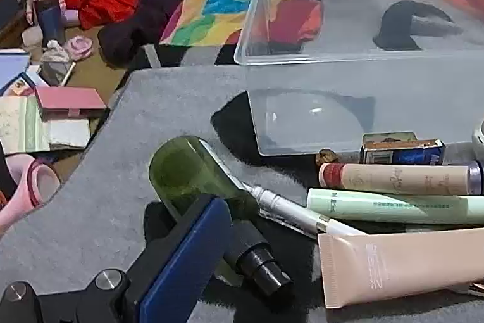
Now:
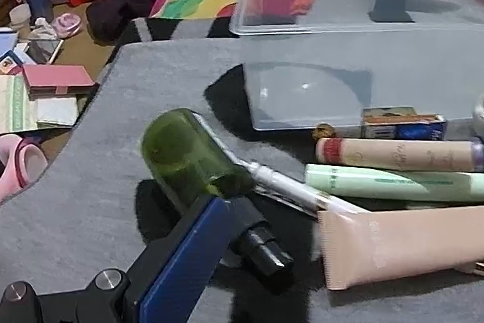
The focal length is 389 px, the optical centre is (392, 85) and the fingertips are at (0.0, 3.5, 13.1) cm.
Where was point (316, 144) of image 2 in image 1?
[318, 169]
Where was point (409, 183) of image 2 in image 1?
[406, 207]
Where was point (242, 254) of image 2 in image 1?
[243, 274]
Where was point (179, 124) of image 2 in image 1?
[185, 150]
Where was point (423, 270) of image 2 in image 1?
[419, 290]
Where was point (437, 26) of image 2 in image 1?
[440, 52]
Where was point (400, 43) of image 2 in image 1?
[403, 69]
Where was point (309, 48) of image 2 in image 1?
[314, 75]
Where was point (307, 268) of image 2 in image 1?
[307, 288]
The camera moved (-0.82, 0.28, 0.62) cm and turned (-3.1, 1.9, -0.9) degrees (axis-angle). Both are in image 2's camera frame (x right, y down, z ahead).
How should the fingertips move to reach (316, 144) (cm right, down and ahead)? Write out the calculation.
In image 1: (318, 169)
Lens distortion: small
With the camera's turn undone = (318, 169) rotated by (3.1, -1.9, 0.9) degrees = (304, 146)
Parallax in x = 304 - 316 = -12 px
Pixels from centre = 304 - 392 = -88 px
Depth = (focal length · move right - pixels from centre · move ahead) / parallax = (389 · (-0.82) - (-88) · 0.62) / (-12) = (-318.98 - (-54.56)) / (-12) = -264.42 / (-12) = 22.0 cm
Right of the camera = (x - centre x) · depth / focal length = (316 - 392) · 22.0 / 389 = -4.3 cm
Down from the camera = (y - centre y) · depth / focal length = (144 - 85) · 22.0 / 389 = 3.3 cm
Offset = (right, down, depth) - fingertips = (-4.3, 3.3, 22.0) - (0.0, 3.5, 13.1) = (-4.3, -0.2, 8.9) cm
Between the fingers? no
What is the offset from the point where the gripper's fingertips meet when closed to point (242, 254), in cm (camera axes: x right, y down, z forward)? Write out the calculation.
In image 1: (243, 274)
Lens distortion: too large to triangulate
Estimated depth ≈ 14.6 cm
Right of the camera ≈ -6.4 cm
Down from the camera ≈ 7.2 cm
Offset = (right, down, depth) - fingertips = (-6.4, 7.2, 14.6) - (0.0, 3.5, 13.1) = (-6.4, 3.7, 1.5) cm
Between the fingers? no
